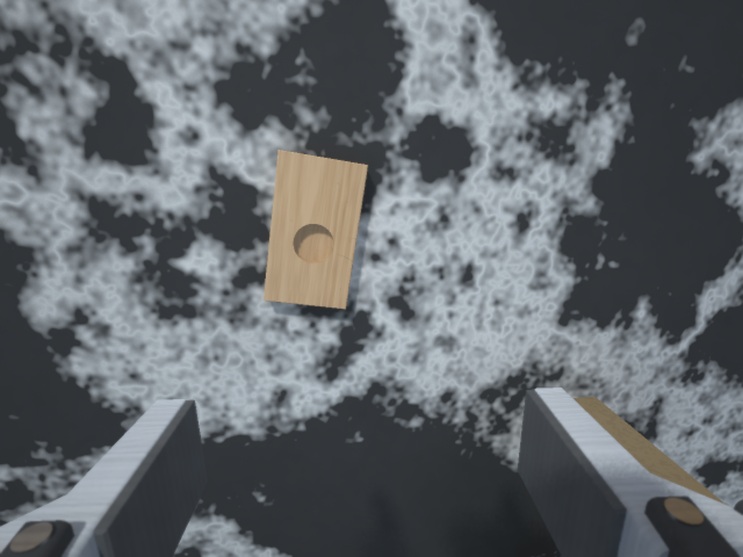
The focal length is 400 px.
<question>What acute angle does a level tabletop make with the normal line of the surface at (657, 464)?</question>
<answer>About 0°</answer>
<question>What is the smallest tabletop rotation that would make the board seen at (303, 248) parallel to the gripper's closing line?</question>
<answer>About 80°</answer>
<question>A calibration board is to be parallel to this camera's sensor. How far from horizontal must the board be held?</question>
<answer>About 18°</answer>
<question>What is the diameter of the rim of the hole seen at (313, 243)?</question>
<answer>About 0.024 m</answer>
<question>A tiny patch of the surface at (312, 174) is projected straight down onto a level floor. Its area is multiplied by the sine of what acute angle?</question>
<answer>About 90°</answer>
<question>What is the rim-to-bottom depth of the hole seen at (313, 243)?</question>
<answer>About 0.007 m</answer>
